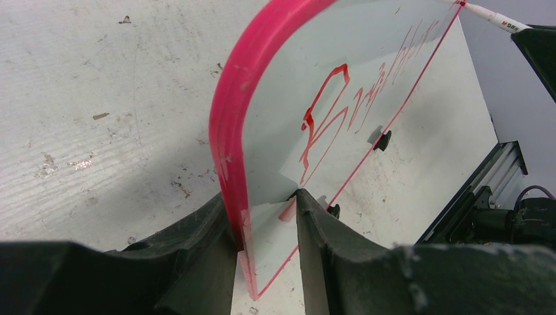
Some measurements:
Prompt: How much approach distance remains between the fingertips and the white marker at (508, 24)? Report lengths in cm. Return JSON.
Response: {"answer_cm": 18.9}

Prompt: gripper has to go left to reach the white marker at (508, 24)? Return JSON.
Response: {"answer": false}

